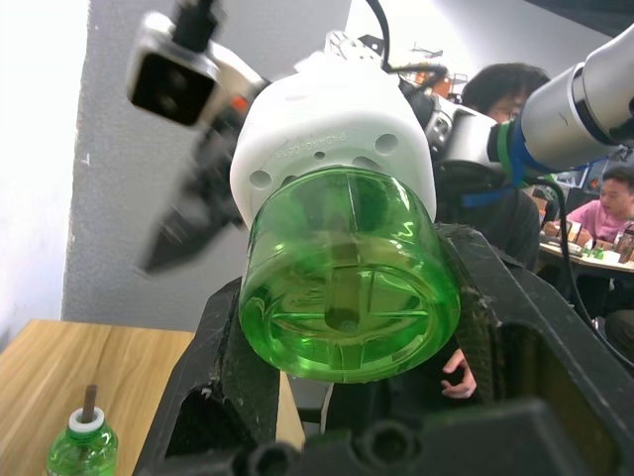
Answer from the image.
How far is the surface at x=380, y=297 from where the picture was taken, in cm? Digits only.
7.4
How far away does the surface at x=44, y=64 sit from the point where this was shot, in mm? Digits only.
443
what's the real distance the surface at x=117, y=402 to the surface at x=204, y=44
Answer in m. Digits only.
0.313
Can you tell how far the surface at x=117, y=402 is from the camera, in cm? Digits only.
35.0
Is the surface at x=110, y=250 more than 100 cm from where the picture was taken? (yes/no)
no
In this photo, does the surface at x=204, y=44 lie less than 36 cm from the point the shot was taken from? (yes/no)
yes
